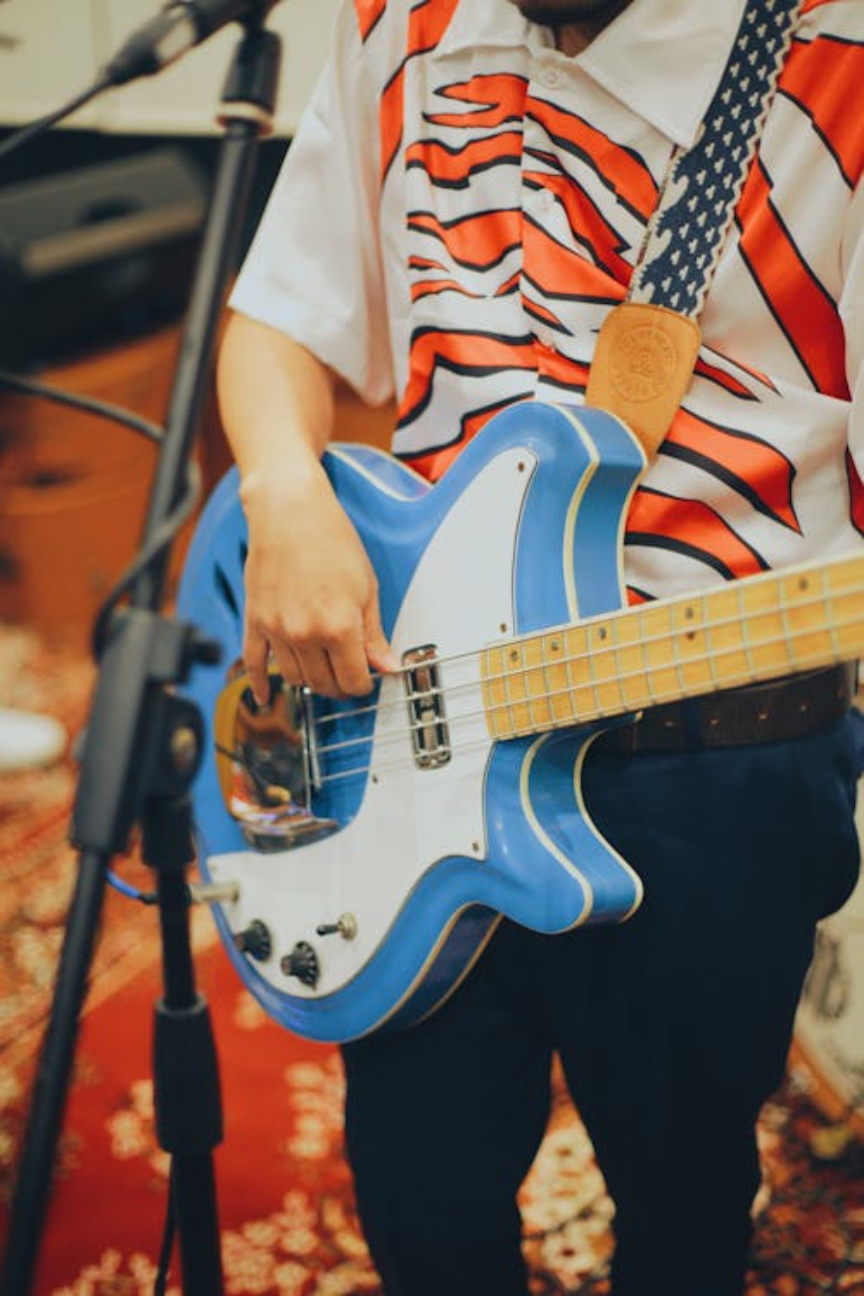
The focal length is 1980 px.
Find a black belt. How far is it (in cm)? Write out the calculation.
Position in the image: (742, 714)
Edge pixels: (593, 749), (852, 690)
Apparent size = √((852 - 593)² + (749 - 690)²) = 266 px
True size ≈ 15.7 cm
Distance from the camera = focal length · true size / apparent size = 1980 · 15.7 / 266 = 116.9 cm
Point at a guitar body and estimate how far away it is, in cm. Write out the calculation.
Position in the image: (370, 766)
Edge pixels: (339, 1035), (526, 403)
Apparent size = √((526 - 339)² + (1035 - 403)²) = 659 px
True size ≈ 41.5 cm
Distance from the camera = focal length · true size / apparent size = 1980 · 41.5 / 659 = 124.7 cm
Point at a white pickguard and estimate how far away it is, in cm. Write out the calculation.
Position in the image: (396, 785)
Edge pixels: (298, 992), (531, 453)
Apparent size = √((531 - 298)² + (992 - 453)²) = 587 px
True size ≈ 37.7 cm
Distance from the camera = focal length · true size / apparent size = 1980 · 37.7 / 587 = 127.2 cm
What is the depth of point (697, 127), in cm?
115.0
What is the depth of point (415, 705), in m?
1.272
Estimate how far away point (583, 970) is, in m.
1.217
